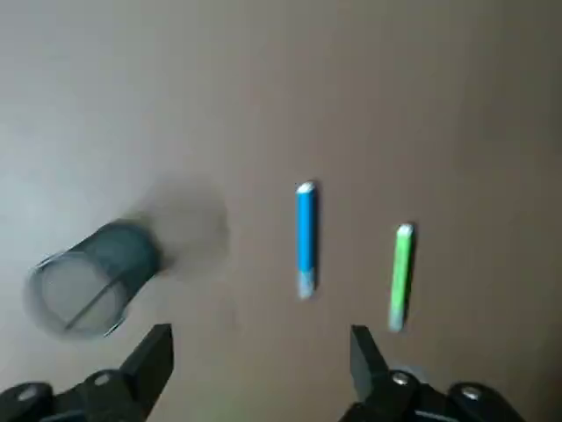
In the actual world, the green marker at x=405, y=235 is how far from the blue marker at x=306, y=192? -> 117 mm
